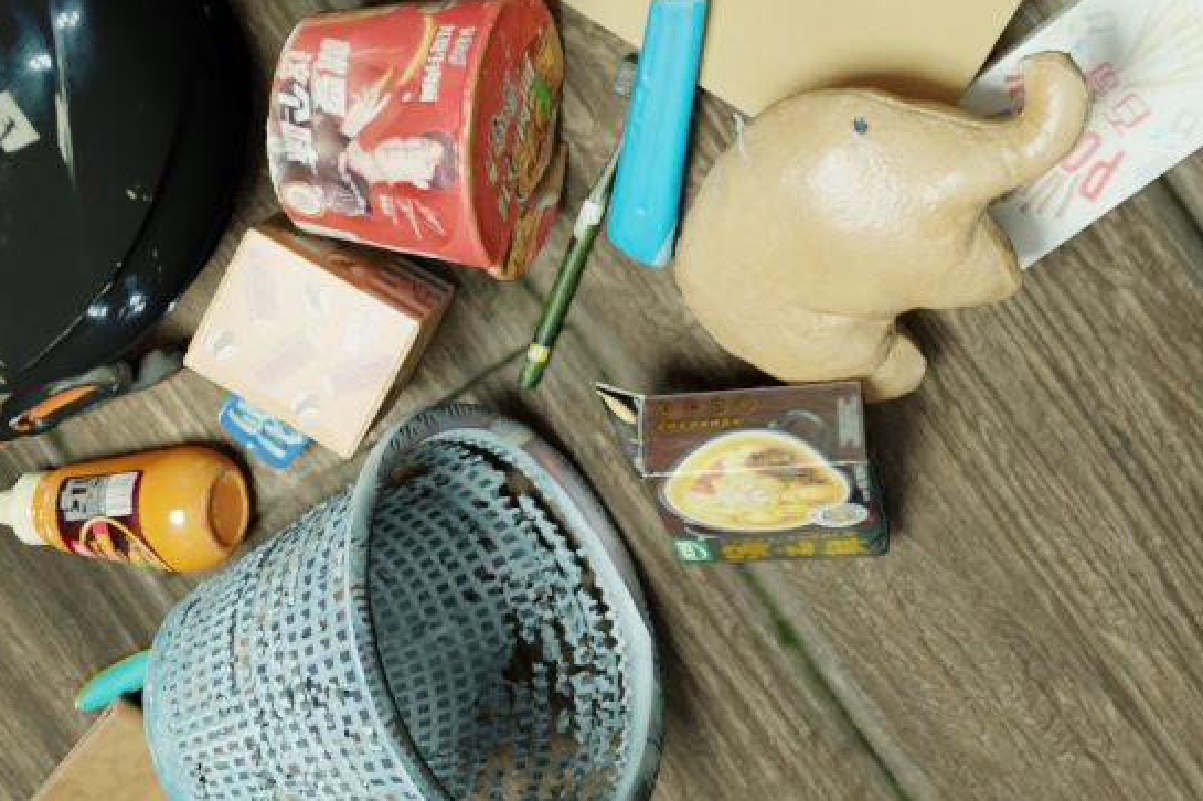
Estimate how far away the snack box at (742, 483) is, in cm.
96.7
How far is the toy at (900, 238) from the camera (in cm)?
89.9
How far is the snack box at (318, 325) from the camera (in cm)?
99.5
